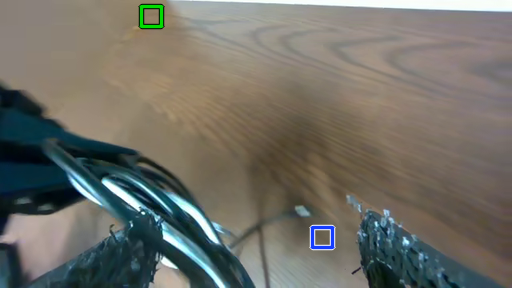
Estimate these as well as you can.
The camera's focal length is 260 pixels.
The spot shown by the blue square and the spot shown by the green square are 35 inches apart.
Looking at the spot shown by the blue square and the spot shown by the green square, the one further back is the spot shown by the green square.
